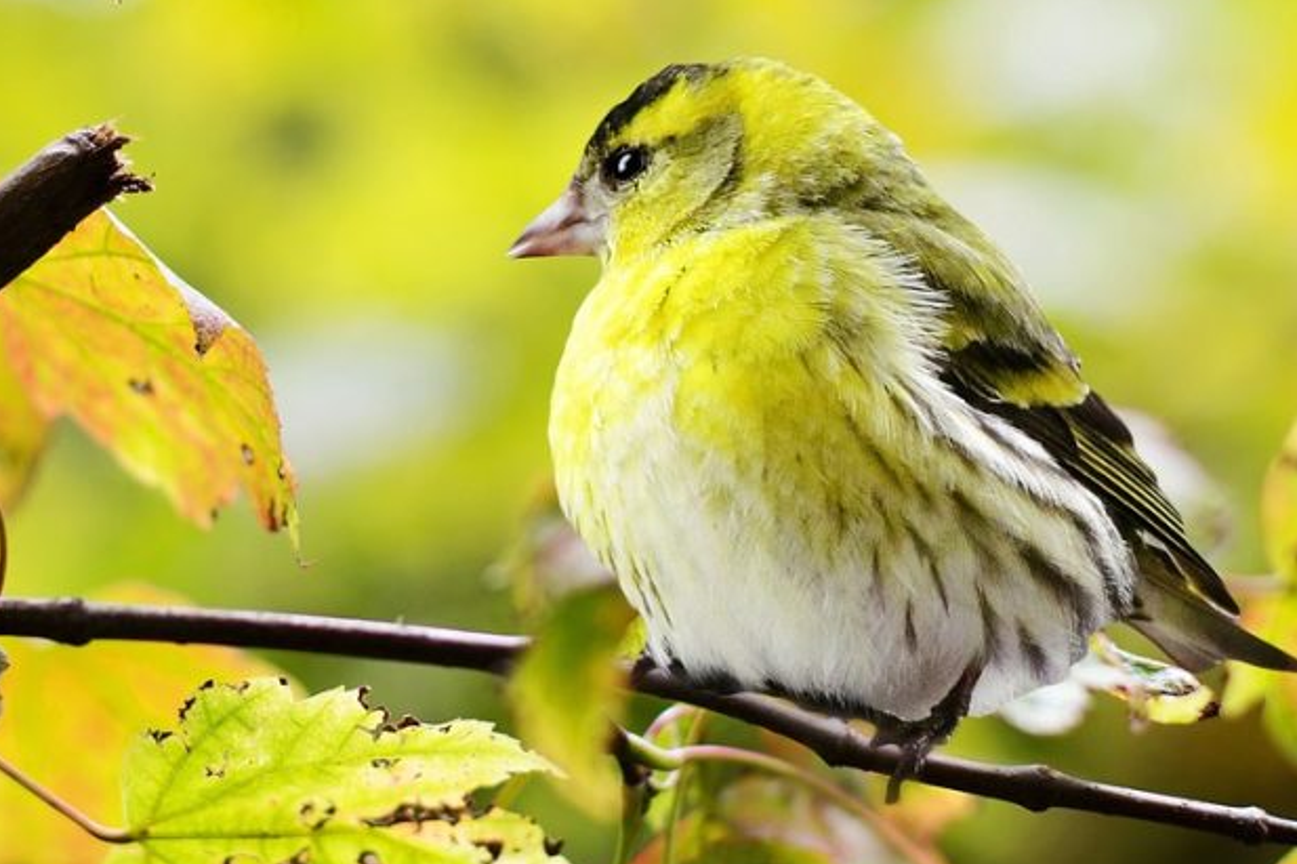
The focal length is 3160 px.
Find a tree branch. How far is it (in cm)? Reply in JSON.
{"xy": [507, 646], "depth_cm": 32.2}
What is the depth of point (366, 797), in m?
0.344
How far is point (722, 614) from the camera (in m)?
0.430
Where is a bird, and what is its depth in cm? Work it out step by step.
Position in the image: (843, 423)
Edge pixels: (589, 146), (1064, 671)
Apparent span = √((1064 - 589)² + (671 - 146)²) = 708 px
Physical span ≈ 10.0 cm
Distance = focal length × physical span / apparent span = 3160 × 10.0 / 708 = 44.6 cm
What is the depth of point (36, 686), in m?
0.438
